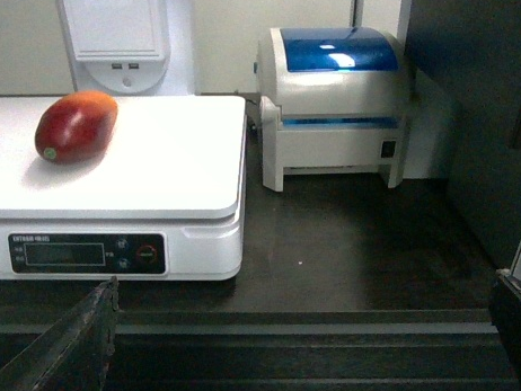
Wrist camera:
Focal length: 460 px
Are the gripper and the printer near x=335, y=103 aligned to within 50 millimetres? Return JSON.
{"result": false}
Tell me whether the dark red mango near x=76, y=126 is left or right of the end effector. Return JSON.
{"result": "left"}
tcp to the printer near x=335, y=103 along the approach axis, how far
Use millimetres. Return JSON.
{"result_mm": 412}
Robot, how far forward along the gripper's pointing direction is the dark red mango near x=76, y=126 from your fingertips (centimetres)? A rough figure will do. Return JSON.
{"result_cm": 30}
